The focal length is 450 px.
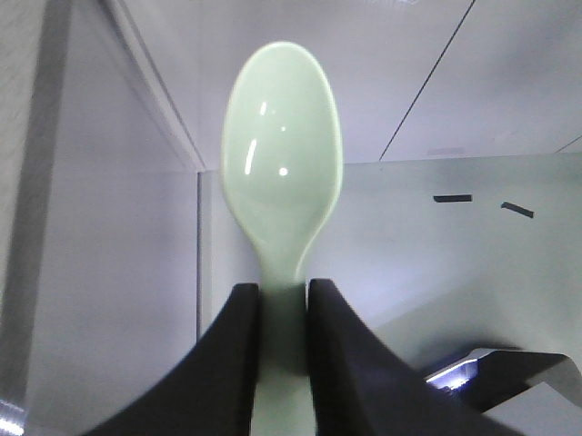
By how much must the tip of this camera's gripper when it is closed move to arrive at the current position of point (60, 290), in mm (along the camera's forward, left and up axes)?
(262, 186, -47)

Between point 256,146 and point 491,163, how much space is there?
119.3 centimetres

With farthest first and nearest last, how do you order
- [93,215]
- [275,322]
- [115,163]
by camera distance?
[115,163] > [93,215] > [275,322]

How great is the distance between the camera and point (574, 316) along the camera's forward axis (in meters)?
1.063

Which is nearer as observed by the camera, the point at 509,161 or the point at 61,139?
the point at 61,139

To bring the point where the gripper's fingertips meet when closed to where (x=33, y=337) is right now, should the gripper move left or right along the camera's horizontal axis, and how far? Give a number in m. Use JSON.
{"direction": "left", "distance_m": 0.185}

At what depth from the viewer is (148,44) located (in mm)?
562

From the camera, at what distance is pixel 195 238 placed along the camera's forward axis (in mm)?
1021

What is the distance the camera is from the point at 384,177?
1171 millimetres

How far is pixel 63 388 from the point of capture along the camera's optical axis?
1.249 feet

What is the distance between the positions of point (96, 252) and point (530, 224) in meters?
1.047

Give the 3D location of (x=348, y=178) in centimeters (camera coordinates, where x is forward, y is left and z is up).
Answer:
(117.8, -18.0, 5.4)

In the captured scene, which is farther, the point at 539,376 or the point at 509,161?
the point at 509,161

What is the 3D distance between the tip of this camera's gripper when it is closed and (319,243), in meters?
1.028

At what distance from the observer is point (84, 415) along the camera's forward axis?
0.418 meters

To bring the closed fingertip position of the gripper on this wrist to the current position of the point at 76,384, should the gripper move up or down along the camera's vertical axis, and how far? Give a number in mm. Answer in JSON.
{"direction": "down", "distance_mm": 137}

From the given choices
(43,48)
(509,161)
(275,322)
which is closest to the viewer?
(275,322)

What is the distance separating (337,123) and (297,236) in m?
0.031

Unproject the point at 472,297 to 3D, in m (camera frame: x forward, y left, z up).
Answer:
(1.080, -0.459, -0.236)

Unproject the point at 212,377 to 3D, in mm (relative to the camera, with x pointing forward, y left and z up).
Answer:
(74, 11, -29)

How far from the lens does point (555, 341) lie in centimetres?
104.6

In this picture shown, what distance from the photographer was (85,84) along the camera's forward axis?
17.84 inches

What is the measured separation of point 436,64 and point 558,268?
0.725m

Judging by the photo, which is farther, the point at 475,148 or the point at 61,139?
the point at 475,148

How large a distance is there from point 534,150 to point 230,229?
0.754m

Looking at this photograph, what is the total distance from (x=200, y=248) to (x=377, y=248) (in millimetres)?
444

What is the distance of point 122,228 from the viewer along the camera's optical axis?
1.820 feet
